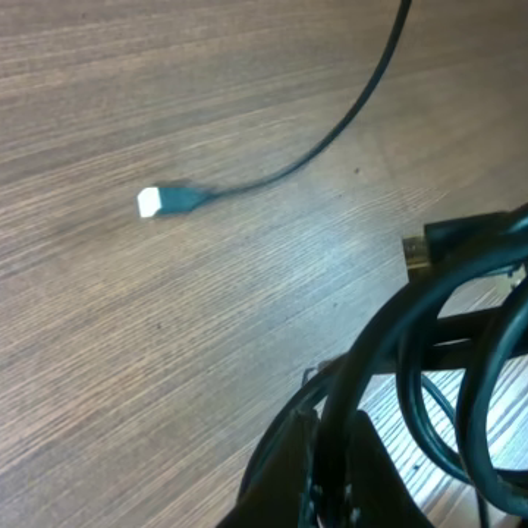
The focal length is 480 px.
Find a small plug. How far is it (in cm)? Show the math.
Location: (165, 200)
Edge pixels: (139, 203), (213, 194)
Size in pixels = √((213 - 139)² + (203 - 194)²) = 75 px
Actual size ≈ 5.6 cm
Distance from the camera = focal length × actual size / size in pixels = 480 × 5.6 / 75 = 35.8 cm
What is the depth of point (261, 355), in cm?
37.5
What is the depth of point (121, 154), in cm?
34.0
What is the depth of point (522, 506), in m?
0.10
